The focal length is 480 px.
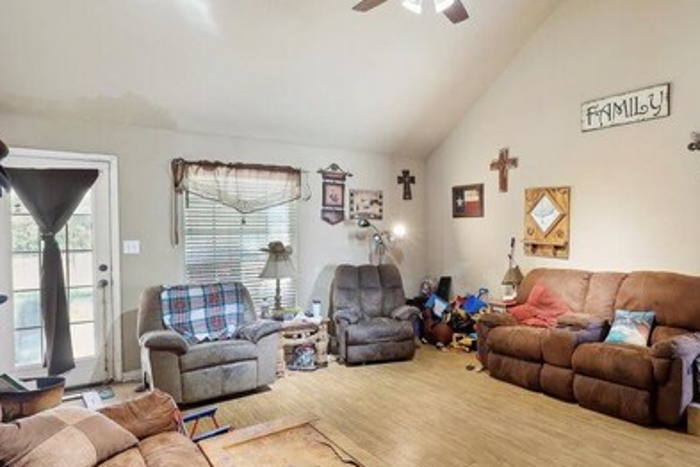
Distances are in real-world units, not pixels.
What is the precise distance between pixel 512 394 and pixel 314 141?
140 inches

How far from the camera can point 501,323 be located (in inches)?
170

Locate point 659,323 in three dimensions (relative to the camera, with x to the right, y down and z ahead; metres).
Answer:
(2.48, 0.72, 3.46)

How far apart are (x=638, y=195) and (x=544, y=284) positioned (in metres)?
1.23

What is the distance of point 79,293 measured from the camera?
480 centimetres

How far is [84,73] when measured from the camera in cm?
434

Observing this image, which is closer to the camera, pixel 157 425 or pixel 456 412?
pixel 157 425

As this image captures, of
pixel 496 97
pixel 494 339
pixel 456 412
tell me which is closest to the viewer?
pixel 456 412

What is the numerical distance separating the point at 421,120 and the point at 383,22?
1.66 m

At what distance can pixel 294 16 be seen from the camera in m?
4.11

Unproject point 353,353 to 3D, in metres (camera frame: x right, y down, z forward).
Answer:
(0.08, 1.23, 4.99)

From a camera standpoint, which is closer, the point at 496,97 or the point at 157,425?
the point at 157,425

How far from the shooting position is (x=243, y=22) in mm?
4085

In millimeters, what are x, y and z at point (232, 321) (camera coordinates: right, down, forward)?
(-1054, 838, 4838)

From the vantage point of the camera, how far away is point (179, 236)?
516 cm

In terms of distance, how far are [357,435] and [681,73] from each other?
381 cm

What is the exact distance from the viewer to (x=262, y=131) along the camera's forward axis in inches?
215

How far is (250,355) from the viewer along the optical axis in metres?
4.31

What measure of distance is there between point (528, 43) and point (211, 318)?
4.28 meters

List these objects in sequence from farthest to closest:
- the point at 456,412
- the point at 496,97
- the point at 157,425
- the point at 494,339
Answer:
the point at 496,97, the point at 494,339, the point at 456,412, the point at 157,425

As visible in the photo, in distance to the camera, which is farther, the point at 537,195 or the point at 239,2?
the point at 537,195

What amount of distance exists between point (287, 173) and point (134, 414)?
3.48m

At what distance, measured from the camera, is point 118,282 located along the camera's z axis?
4.89 metres
